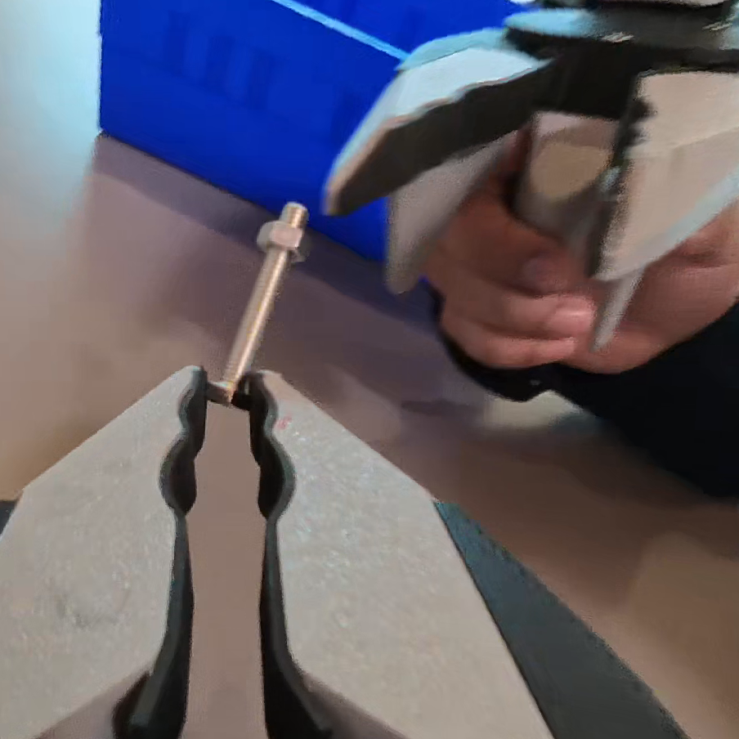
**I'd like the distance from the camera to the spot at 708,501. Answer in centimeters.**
Roughly 36.1 cm.

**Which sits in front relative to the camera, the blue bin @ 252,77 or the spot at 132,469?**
The spot at 132,469.

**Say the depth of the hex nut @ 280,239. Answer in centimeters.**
Roughly 13.8 cm.

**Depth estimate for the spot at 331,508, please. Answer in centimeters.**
Roughly 9.3 cm.

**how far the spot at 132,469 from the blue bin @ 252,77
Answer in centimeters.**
Roughly 28.9 cm.

